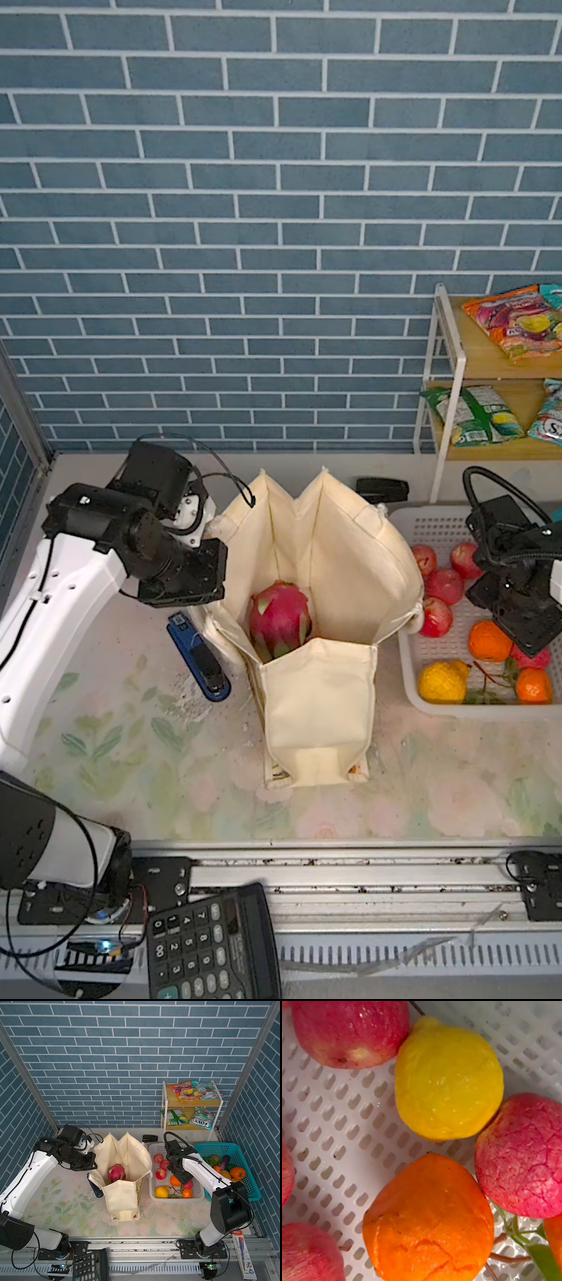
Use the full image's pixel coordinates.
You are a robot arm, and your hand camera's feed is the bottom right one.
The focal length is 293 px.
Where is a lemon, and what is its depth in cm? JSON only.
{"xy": [448, 1078], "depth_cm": 12.2}
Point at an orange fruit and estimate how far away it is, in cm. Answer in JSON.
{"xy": [427, 1225], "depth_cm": 12.5}
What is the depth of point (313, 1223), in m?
0.200
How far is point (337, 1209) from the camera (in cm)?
19.8
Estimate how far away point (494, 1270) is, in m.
0.193
